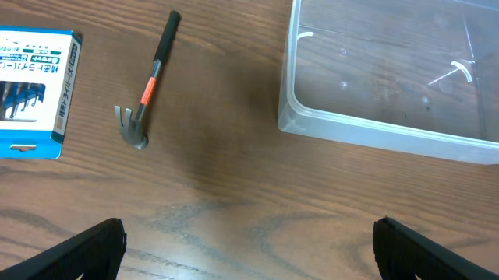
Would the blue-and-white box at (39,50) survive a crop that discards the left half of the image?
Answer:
no
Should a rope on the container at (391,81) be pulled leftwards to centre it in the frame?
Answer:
yes
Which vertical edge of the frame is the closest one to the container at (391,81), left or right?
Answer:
right
